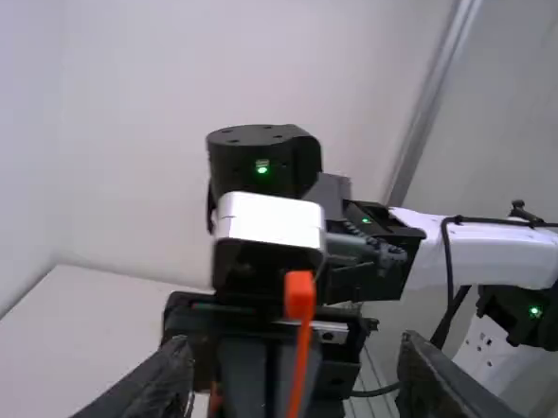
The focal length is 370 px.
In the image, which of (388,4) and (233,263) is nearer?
(233,263)

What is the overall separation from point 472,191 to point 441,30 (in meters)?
0.397

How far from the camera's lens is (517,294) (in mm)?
380

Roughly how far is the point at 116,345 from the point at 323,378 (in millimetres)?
673

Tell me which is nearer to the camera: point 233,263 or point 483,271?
point 233,263

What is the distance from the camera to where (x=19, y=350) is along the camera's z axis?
678 mm

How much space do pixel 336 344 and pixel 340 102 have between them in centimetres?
72.9

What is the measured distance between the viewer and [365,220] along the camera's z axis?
282 millimetres

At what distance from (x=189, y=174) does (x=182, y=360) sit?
0.828 m

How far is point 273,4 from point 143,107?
351 mm

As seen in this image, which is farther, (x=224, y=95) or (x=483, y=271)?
(x=224, y=95)

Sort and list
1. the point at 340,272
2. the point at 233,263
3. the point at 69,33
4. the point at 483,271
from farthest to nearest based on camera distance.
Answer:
the point at 69,33 > the point at 483,271 > the point at 340,272 > the point at 233,263

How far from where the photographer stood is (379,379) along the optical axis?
787 mm

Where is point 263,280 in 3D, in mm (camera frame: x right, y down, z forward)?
(-6, 30, 156)

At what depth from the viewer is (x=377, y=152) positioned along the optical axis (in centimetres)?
88.6

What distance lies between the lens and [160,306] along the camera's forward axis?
2.908ft

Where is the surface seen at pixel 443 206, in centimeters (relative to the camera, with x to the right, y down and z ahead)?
(43.1, -0.6, 94.8)

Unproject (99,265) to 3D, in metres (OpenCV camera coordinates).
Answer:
(-0.460, 0.145, 0.958)

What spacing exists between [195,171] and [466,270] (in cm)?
68.2

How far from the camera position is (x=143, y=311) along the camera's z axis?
0.857 m

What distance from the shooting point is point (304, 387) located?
14.9 cm

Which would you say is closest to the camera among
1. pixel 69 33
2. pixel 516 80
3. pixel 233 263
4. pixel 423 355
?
pixel 423 355

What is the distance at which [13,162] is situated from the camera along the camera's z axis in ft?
2.342
